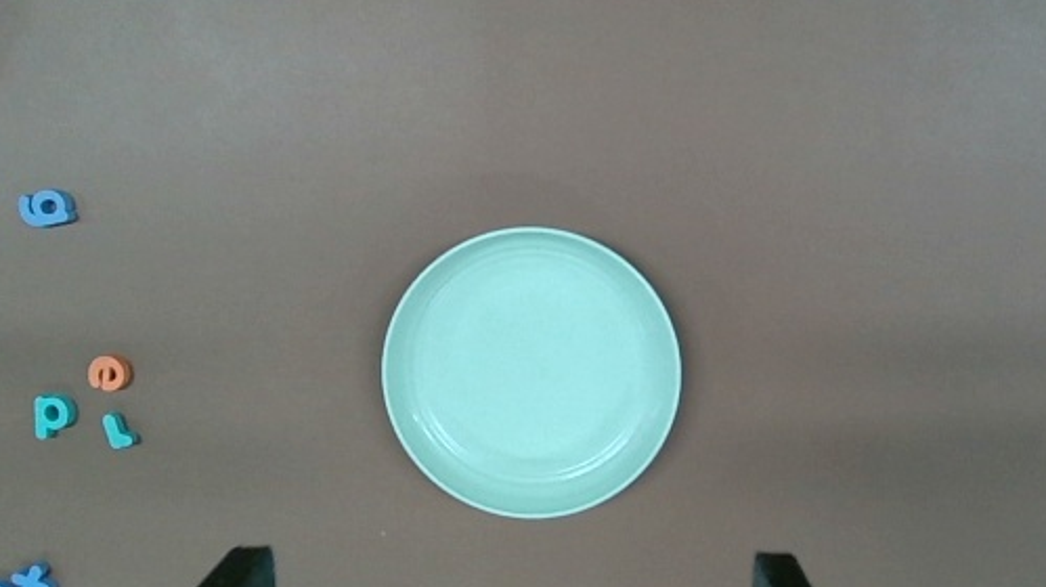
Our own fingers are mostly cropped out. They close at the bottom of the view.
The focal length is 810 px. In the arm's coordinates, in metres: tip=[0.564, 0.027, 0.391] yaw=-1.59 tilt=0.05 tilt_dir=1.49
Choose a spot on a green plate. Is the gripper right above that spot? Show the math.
Green plate: at (531, 346)
Where the gripper would land: (580, 299)
Gap right in the image ≈ -0.034 m
Gap up in the image ≈ -0.034 m
Image right, in the arm's axes = (cos(yaw), sin(yaw)) = (cos(-1.59), sin(-1.59)) = (-0.019, -1.000)
Image up, in the arm's axes = (-sin(yaw), cos(yaw)) = (1.000, -0.019)
Move = gap right × image right + gap up × image up = -0.034 × (-0.019, -1.000) + (-0.034) × (1.000, -0.019) = (-0.033, 0.035) m
Target = tip + move = (0.564, 0.027) + (-0.033, 0.035) = (0.531, 0.062) m
Distance to move = √((-0.033)² + 0.035²) = 0.048 m
Lined up (within 0.02 m)? 0.048 ≥ 0.02, so no
